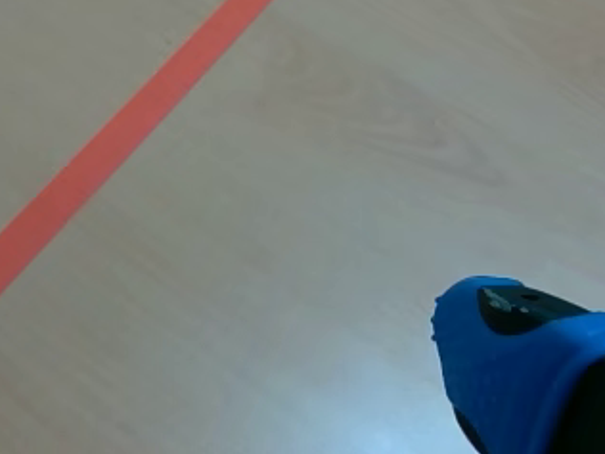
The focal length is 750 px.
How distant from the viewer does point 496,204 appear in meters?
0.378

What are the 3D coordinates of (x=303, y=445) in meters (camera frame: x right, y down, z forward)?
(0.000, 0.087, 0.295)

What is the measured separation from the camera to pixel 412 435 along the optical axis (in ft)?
1.004

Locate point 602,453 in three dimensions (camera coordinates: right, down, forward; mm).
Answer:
(32, 24, 83)

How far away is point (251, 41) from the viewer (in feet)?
1.341

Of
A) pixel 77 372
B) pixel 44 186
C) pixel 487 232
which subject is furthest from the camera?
pixel 487 232

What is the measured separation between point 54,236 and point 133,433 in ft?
0.319

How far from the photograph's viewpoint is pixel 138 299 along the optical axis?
315 millimetres

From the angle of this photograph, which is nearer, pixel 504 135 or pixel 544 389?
pixel 544 389

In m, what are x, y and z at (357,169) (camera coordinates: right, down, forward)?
(0.025, -0.027, 0.375)

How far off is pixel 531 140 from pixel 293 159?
125mm

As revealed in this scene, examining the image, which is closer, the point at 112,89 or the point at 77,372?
the point at 77,372

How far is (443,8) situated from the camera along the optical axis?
0.448m

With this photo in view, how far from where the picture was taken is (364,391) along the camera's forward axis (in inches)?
12.28

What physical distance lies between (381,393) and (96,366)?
4.66 inches

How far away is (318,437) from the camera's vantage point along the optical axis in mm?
298

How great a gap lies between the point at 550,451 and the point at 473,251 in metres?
0.273

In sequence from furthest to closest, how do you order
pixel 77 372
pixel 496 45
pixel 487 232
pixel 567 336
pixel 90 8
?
pixel 496 45
pixel 90 8
pixel 487 232
pixel 77 372
pixel 567 336

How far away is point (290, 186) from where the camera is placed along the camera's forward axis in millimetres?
362

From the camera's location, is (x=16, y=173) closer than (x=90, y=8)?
Yes

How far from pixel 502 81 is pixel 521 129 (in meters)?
0.032

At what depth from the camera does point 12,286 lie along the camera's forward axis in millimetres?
307
